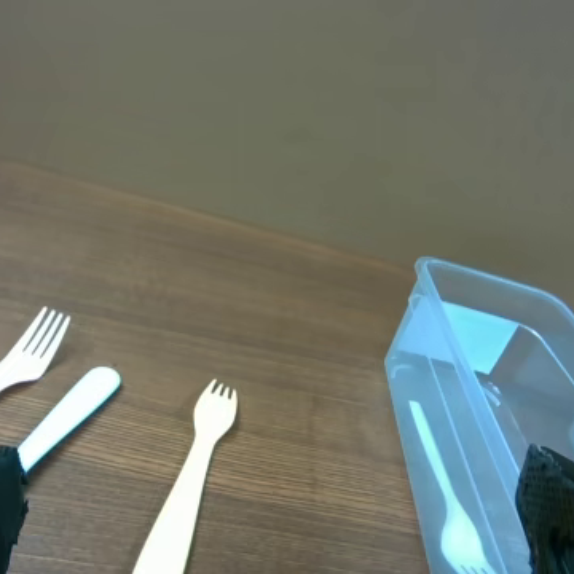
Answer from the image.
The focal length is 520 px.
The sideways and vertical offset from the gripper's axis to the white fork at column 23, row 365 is 0.16 m left and 0.12 m down.
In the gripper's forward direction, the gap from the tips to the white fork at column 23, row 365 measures 0.20 m.
